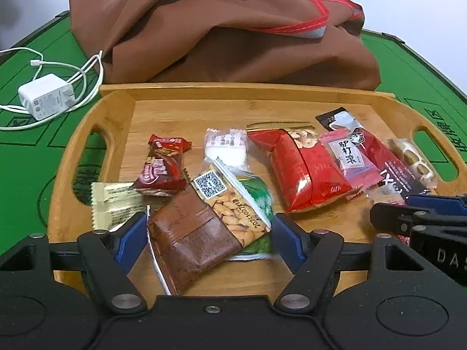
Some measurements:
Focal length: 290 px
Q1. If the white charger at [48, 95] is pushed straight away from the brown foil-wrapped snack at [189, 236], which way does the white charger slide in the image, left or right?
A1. left

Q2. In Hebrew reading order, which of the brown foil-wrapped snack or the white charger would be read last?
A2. the white charger

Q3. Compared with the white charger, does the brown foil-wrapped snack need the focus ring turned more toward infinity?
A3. no

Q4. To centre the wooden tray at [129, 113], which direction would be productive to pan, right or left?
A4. left

